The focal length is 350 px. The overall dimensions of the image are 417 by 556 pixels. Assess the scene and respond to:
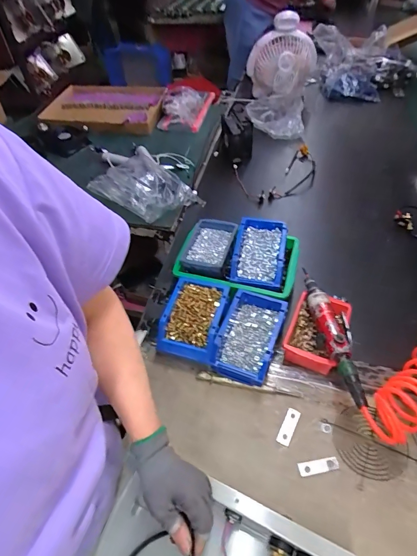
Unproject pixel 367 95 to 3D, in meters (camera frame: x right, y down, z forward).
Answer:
(0.620, -0.712, 1.383)

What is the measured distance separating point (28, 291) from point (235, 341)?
1.480 ft

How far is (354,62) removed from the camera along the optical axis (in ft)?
4.660

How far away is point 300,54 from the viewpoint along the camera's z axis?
130.1 cm

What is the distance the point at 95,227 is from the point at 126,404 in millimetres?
229

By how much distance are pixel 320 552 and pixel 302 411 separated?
0.707 feet

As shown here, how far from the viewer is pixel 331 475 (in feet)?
1.787

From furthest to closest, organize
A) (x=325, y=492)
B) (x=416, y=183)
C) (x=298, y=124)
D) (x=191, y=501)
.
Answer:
(x=298, y=124), (x=416, y=183), (x=325, y=492), (x=191, y=501)

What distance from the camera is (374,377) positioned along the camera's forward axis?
644mm

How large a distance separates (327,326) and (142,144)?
0.866 meters

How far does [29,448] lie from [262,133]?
1.162 metres

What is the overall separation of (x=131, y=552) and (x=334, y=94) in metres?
1.535

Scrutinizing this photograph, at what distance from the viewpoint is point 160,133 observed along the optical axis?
1254 mm

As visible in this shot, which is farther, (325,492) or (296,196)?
(296,196)

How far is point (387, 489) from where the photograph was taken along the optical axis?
53.1cm

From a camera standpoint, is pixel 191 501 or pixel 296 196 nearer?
pixel 191 501

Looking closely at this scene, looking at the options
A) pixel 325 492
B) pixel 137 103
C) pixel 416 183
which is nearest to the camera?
pixel 325 492

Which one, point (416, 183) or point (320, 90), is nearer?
point (416, 183)

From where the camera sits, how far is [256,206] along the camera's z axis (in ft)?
3.319

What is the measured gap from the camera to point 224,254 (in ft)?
2.564

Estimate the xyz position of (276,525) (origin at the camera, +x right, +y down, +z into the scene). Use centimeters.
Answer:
(8.4, 30.8, 44.2)

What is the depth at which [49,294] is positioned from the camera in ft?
0.936

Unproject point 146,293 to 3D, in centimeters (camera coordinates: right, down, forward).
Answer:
(-21.8, 5.3, 123.8)
